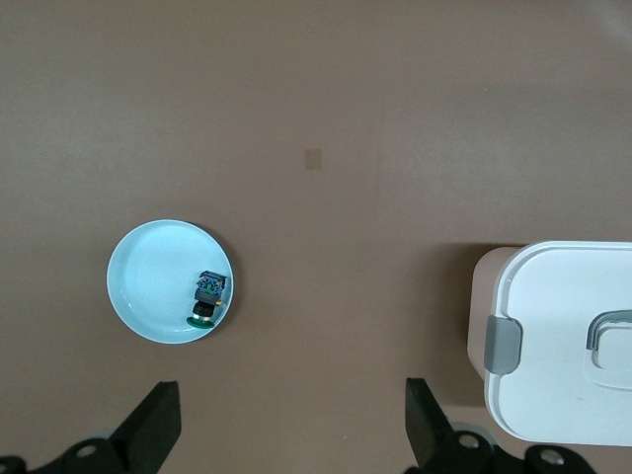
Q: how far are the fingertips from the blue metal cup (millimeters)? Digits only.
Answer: blue metal cup not visible
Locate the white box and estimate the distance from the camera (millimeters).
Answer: 558,341, 428 mm
